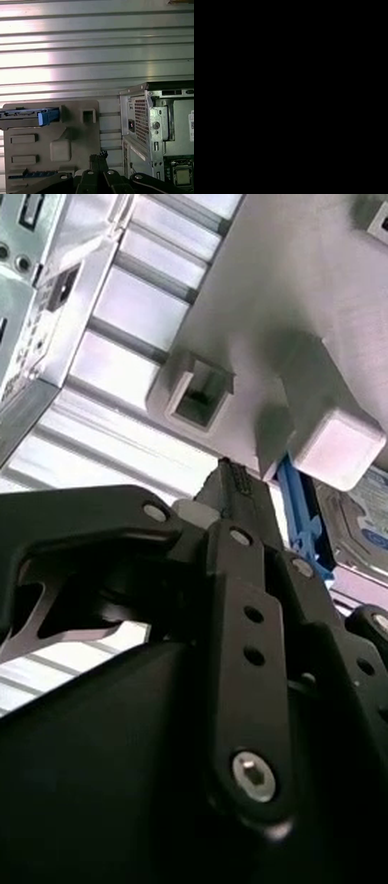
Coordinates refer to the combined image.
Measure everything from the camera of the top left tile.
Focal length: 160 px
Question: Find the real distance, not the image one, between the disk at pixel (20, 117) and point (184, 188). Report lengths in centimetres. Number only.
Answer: 37.8

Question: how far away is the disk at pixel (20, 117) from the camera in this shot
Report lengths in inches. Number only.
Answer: 8.3

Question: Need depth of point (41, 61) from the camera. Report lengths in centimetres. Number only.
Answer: 37.0

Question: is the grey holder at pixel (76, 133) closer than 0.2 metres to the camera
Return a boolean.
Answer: False

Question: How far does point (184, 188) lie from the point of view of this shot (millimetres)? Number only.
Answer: 362

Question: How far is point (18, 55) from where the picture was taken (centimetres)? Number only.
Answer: 36.6

